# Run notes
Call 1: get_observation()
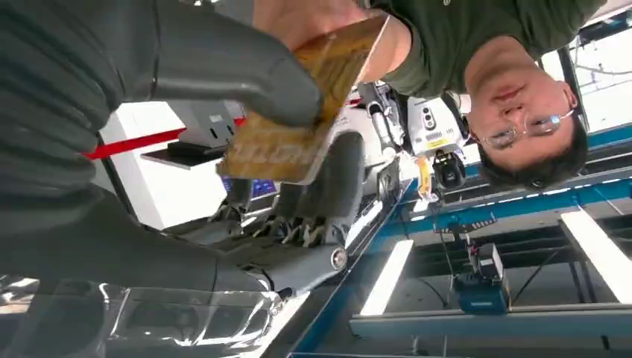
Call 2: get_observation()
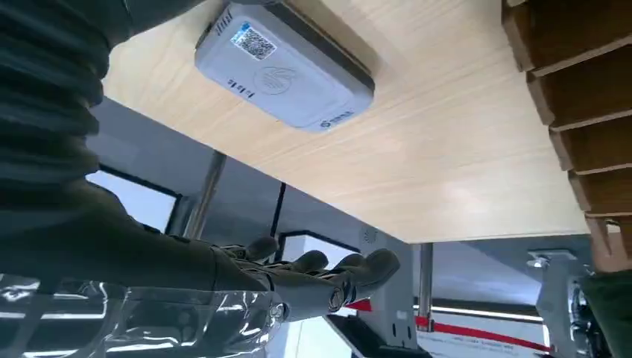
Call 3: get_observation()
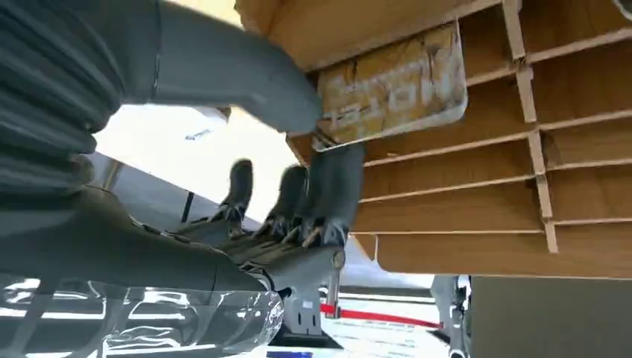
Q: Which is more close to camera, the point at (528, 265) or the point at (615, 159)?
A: the point at (615, 159)
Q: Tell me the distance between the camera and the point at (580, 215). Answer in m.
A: 0.13 metres
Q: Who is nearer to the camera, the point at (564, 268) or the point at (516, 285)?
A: the point at (564, 268)
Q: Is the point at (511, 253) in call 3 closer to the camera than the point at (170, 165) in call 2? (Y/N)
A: Y
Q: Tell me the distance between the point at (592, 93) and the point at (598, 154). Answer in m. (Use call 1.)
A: 0.81 metres
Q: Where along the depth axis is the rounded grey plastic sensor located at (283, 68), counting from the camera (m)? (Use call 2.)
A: 0.22 metres
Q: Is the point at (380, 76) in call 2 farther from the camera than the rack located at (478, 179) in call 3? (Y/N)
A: Y
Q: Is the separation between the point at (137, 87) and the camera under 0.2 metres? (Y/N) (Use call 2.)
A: N
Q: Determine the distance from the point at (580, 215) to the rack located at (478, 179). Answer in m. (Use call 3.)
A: 0.04 metres
